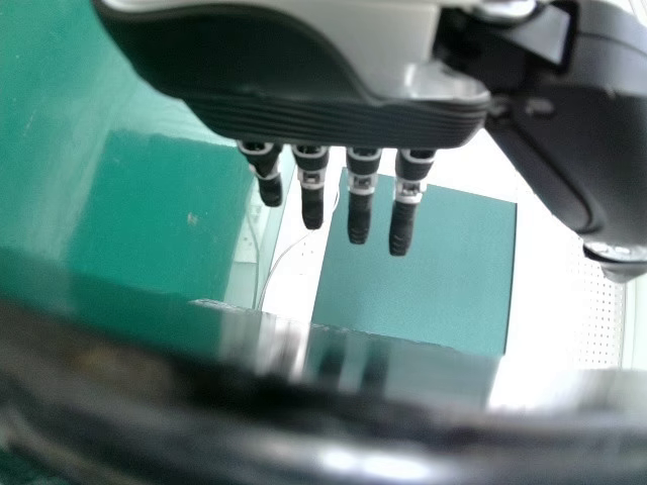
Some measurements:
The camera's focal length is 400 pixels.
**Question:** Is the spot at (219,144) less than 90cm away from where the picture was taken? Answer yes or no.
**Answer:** Yes

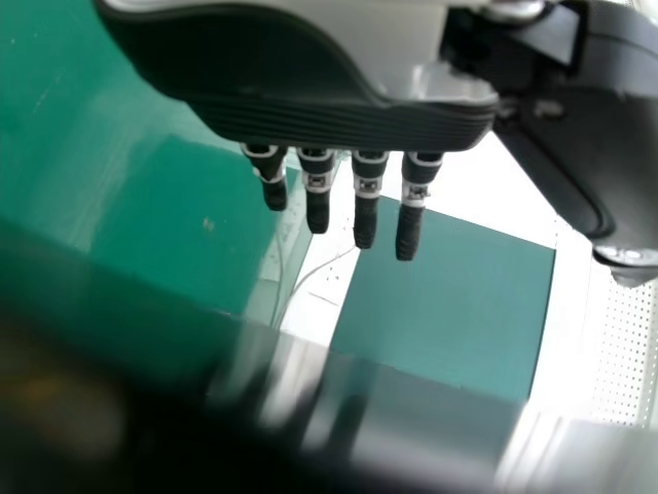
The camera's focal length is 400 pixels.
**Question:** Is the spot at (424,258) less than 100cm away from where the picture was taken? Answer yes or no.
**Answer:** Yes

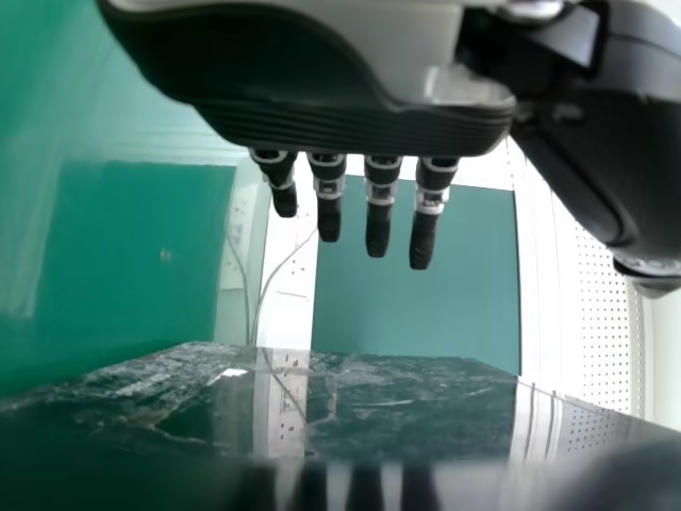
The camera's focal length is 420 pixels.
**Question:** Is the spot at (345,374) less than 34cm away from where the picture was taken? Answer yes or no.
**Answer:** Yes

